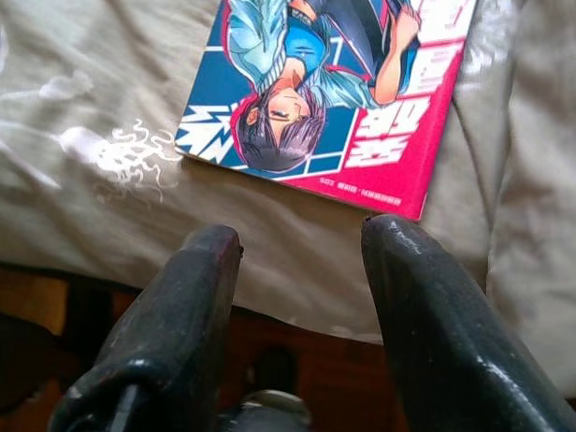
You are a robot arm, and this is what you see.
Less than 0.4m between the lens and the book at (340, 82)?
Yes
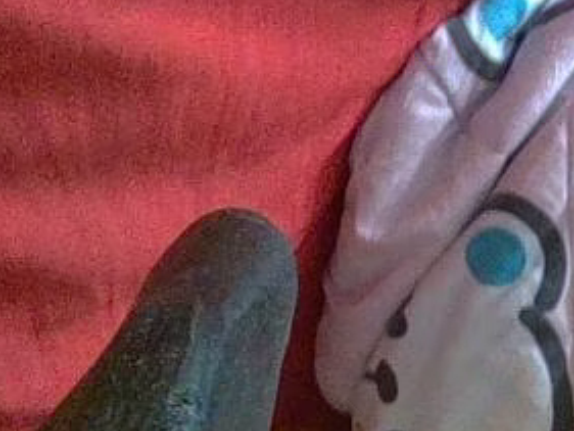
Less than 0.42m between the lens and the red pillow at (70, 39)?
Yes
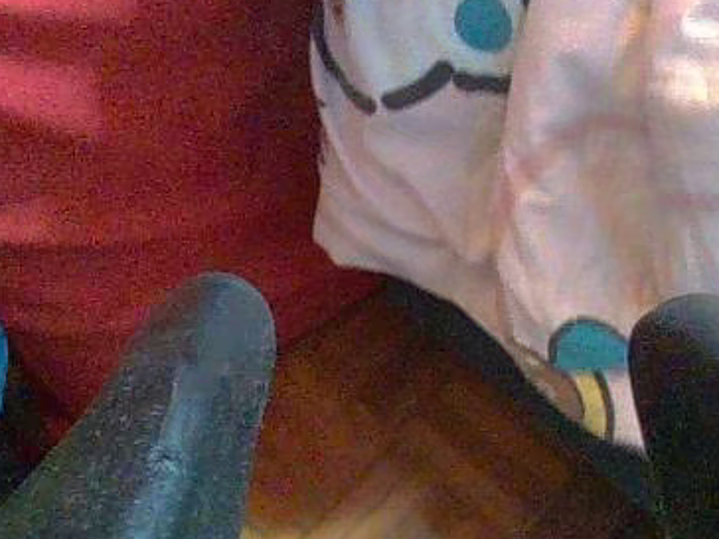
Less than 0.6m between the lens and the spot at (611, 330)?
Yes
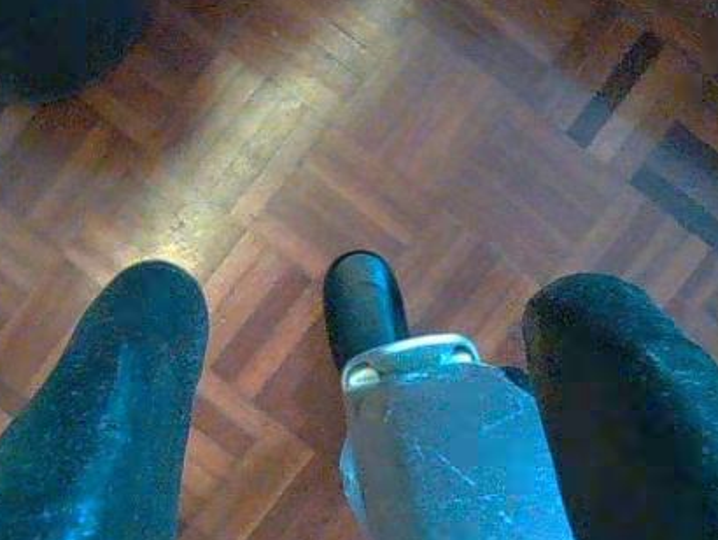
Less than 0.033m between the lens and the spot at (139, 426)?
No
